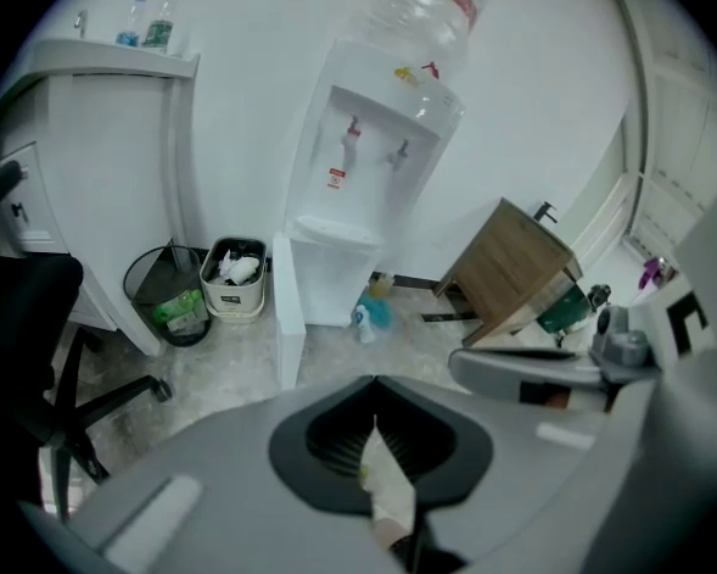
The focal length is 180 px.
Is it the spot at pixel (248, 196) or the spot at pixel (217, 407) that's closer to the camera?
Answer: The spot at pixel (217, 407)
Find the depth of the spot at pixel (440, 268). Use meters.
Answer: 1.050 meters
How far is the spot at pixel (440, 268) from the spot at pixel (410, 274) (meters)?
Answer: 0.197 meters
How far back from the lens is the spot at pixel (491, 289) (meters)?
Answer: 0.810 meters
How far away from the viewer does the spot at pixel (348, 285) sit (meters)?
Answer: 0.610 meters
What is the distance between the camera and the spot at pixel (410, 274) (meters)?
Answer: 1.033 meters
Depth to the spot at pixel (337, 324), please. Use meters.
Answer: 0.734 meters
